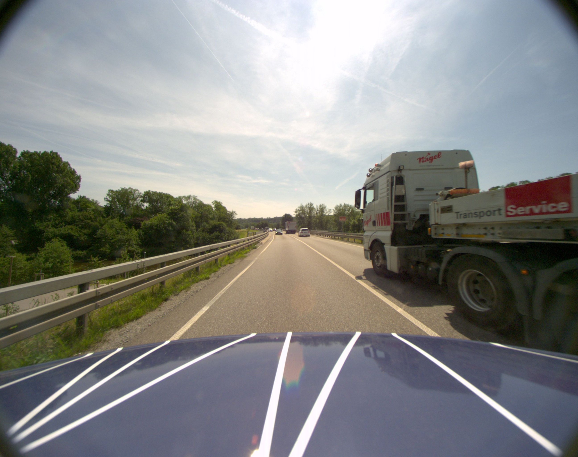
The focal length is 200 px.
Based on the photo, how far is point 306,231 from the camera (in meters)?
35.3

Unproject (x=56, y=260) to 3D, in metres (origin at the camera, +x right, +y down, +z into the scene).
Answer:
(-34.17, 4.26, 29.66)

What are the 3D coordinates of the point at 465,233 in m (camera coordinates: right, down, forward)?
(3.48, 0.06, 4.04)

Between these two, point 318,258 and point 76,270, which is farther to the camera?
point 76,270

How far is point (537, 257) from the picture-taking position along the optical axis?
216 centimetres

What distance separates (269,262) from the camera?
1031cm

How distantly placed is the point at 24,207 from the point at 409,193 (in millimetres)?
104651

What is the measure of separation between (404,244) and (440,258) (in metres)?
0.82

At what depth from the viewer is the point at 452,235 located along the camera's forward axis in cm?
412

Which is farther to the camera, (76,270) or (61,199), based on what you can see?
(61,199)

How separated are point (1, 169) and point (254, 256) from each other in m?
98.9

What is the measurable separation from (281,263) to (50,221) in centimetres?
10392

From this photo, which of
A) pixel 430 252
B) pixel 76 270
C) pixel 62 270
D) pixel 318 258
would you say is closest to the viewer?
pixel 430 252

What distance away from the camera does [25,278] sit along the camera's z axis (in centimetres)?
2853

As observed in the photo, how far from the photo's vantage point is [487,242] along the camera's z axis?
3.75 m

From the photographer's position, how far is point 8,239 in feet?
181

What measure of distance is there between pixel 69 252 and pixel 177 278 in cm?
3905

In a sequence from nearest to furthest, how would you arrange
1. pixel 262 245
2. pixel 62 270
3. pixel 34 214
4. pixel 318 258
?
pixel 318 258
pixel 262 245
pixel 62 270
pixel 34 214

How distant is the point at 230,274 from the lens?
25.8 ft

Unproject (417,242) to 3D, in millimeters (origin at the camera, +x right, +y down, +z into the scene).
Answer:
(2653, 251, 4230)

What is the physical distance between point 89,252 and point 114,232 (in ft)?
29.7

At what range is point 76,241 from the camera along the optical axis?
6640 cm

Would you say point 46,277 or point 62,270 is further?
point 62,270
